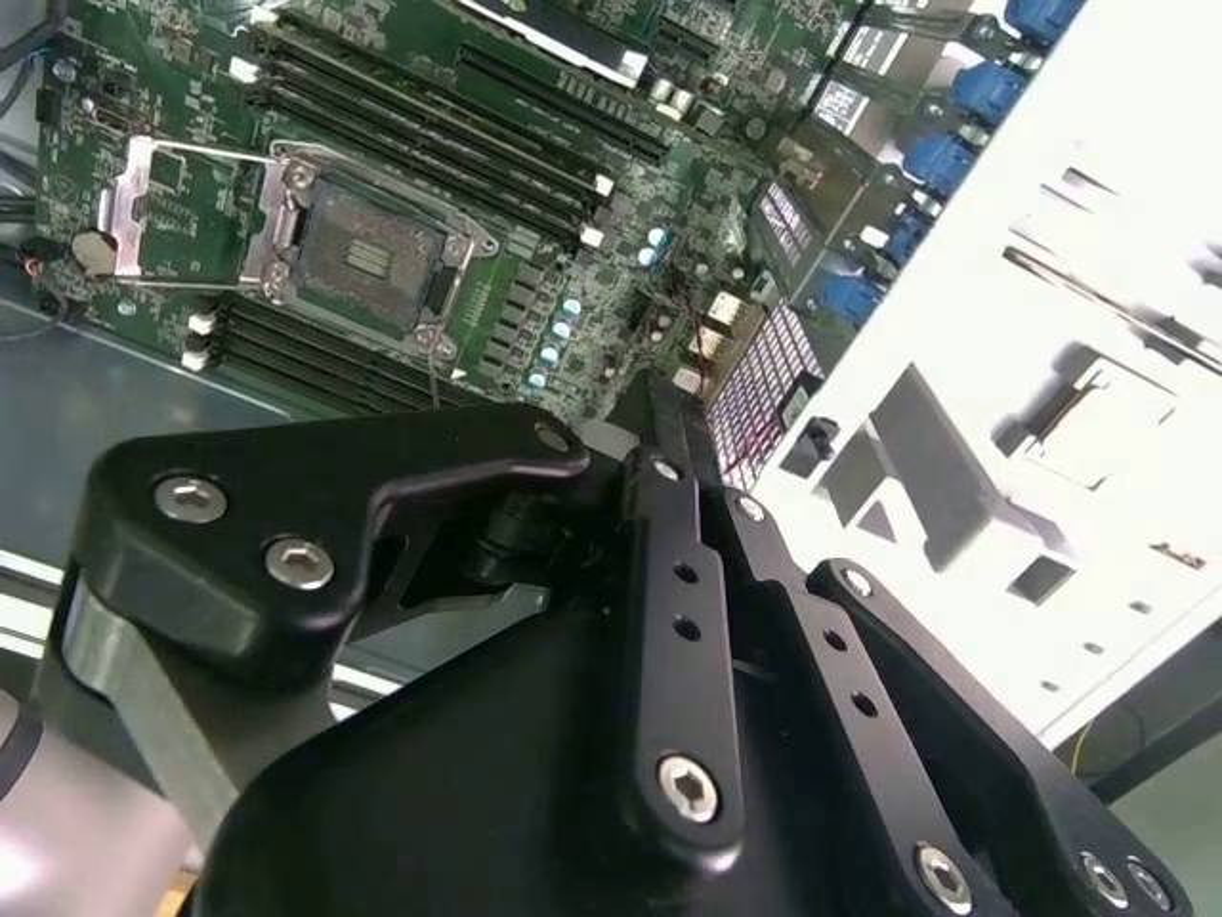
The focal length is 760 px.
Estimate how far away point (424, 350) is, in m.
0.360
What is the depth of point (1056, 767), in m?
0.090
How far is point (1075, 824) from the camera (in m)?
0.081
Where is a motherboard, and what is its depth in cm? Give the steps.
Pixel: (337, 205)
Opposite edges: (39, 210), (747, 210)
Size in the image = 747 − 39 = 708 px
Real size ≈ 31.5 cm
Depth = focal length × real size ÷ size in the image = 760 × 31.5 ÷ 708 = 33.8 cm
